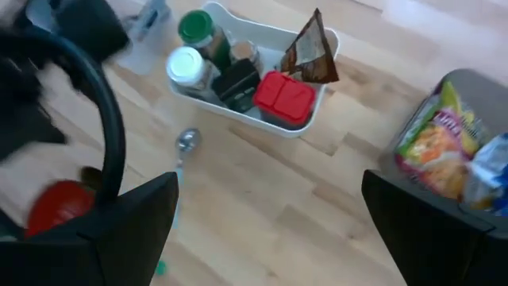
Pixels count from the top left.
(1) From the camera's view, which of left or right makes the statement 'the snack packet located at (443, 141) lies to the ___ of the brown packet located at (307, 63)' untrue?
Solution: left
(2) If you rotated this photo by 180 degrees, would the snack packet located at (443, 141) be the lower of the two, compared with the brown packet located at (307, 63)?
Solution: no
(3) From the camera's view, which side of the brown packet located at (307, 63) should I push, left or right, to slide it toward the snack packet located at (443, 141)?
Solution: left
(4) With y measured upward from the image's bottom edge, which of the brown packet located at (307, 63) or the snack packet located at (443, 141) comes first when sorting by y descending?
Solution: the brown packet
